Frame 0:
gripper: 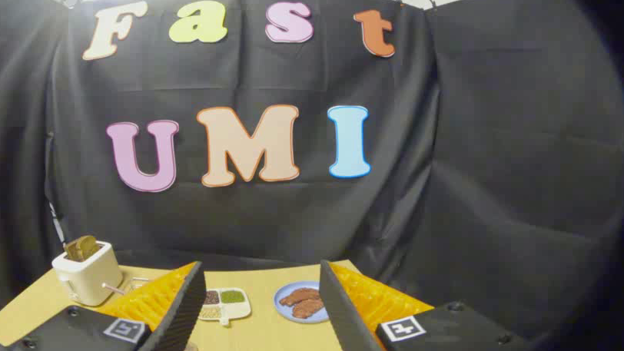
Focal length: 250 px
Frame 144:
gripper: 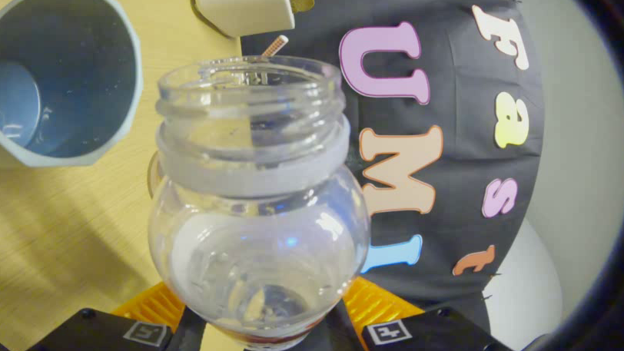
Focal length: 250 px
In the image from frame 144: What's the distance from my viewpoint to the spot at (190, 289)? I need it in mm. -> 69 mm
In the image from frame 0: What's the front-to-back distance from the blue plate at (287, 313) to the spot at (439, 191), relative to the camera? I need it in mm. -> 341 mm
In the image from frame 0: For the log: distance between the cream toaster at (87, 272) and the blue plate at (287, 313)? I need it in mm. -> 571 mm
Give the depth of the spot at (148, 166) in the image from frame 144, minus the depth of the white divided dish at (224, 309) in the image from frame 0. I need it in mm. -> -320 mm
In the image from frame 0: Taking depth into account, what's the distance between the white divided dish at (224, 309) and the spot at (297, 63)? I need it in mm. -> 961 mm
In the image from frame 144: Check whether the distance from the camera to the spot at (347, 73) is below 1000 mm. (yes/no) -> Yes
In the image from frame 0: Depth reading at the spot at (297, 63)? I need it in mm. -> 848 mm
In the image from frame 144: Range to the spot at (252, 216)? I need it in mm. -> 70 mm
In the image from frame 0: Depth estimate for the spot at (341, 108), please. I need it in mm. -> 907 mm
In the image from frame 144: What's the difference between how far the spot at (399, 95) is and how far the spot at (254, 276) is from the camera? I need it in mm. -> 712 mm
